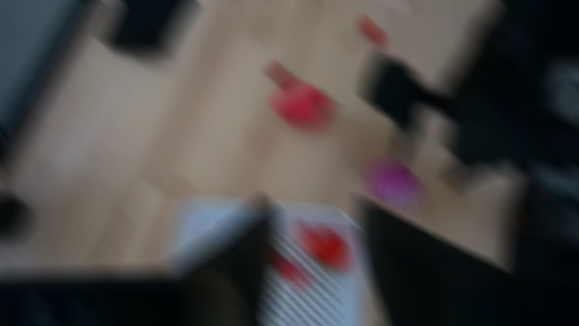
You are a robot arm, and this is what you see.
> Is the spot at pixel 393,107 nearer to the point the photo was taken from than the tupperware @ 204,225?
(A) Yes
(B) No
A
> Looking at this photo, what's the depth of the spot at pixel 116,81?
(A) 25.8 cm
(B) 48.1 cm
B
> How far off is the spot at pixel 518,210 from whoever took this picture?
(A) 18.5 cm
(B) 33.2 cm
B
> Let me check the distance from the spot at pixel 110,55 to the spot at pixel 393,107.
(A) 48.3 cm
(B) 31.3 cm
A
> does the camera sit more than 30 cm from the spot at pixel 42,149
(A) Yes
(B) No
A
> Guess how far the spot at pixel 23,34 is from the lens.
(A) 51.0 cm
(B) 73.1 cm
A
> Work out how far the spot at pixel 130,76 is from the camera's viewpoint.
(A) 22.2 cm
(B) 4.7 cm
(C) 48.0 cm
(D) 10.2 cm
C
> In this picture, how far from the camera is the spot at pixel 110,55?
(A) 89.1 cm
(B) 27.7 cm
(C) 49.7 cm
C
